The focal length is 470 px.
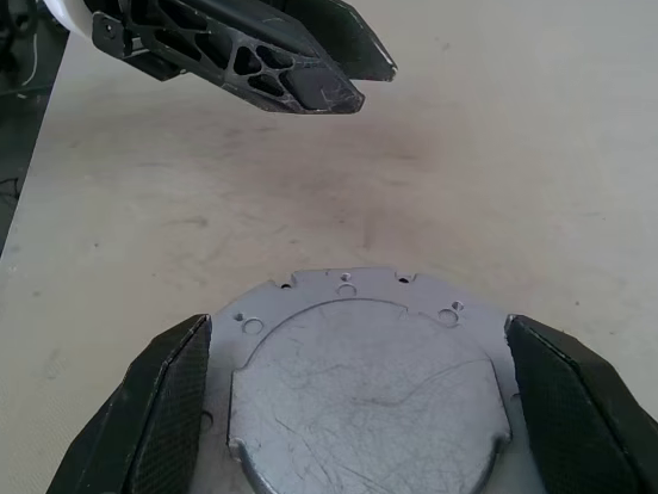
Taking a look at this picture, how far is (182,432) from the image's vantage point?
3.12 inches

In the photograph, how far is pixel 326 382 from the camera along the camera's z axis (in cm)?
9.4

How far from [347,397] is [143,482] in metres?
0.041

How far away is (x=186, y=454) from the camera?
0.079m

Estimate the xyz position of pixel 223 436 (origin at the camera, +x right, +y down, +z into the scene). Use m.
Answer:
(-0.020, 0.036, 0.088)

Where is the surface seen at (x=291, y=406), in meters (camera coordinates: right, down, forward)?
(-0.007, 0.031, 0.090)

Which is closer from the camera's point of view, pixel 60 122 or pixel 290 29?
pixel 290 29

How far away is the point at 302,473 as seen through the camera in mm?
80

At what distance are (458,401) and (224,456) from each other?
0.045m

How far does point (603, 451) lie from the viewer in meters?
0.069

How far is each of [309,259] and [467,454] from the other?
11.3 centimetres

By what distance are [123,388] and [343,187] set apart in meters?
0.156

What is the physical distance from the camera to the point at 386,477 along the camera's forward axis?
0.081 metres

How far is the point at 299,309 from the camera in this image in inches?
4.28

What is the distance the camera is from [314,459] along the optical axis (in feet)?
0.270

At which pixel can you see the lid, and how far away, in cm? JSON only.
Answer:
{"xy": [367, 424], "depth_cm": 8.7}

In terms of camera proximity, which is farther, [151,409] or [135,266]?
[135,266]

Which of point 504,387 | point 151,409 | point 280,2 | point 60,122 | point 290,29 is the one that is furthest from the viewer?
point 60,122
